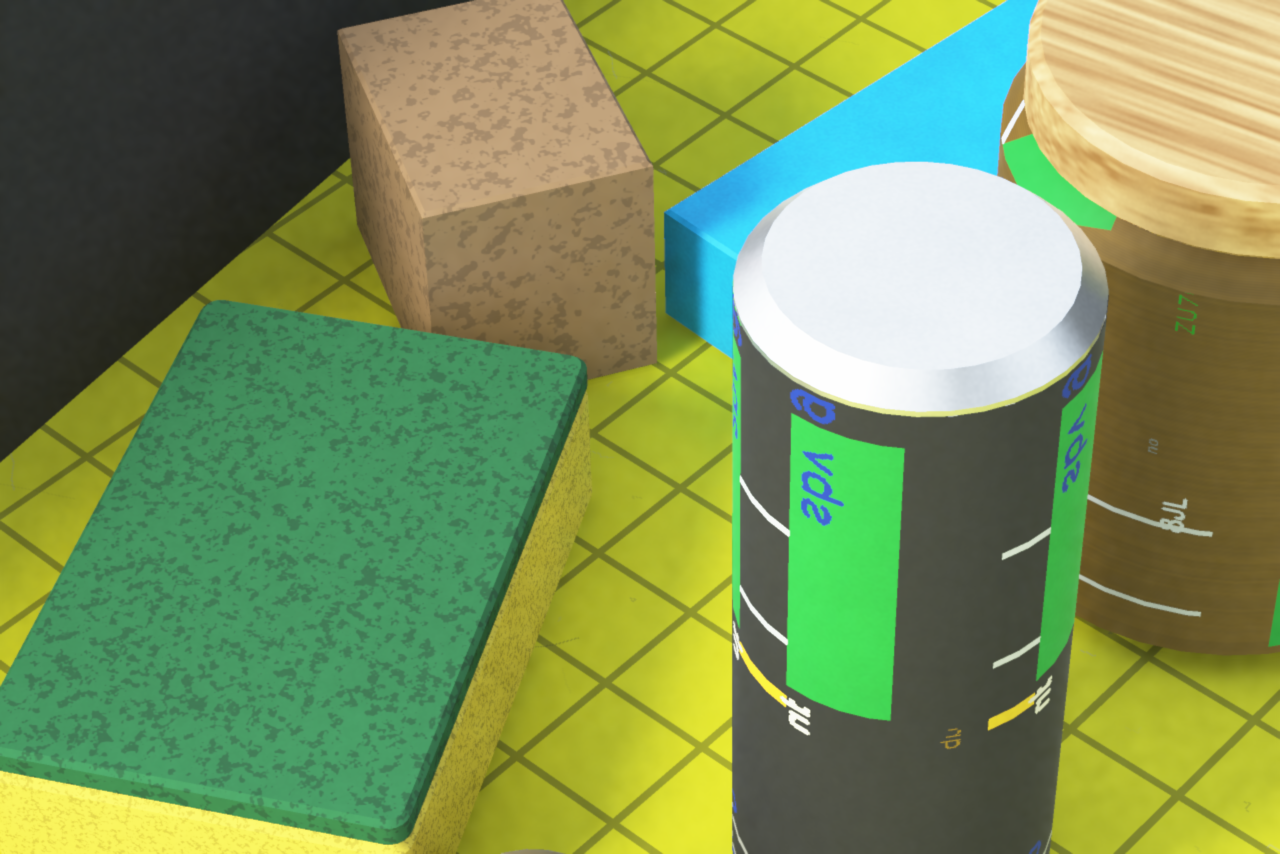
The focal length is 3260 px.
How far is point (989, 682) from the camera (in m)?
0.483
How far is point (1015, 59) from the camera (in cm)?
66.7
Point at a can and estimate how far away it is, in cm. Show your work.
Position in the image: (908, 511)
Opposite edges: (732, 508), (1085, 508)
Size in the image = 1085 - 732 = 353 px
Physical size ≈ 5.2 cm
Depth = focal length · physical size / size in the image = 3260 · 5.2 / 353 = 48.0 cm
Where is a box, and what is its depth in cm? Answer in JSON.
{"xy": [502, 182], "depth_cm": 60.4}
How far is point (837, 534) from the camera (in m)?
0.462
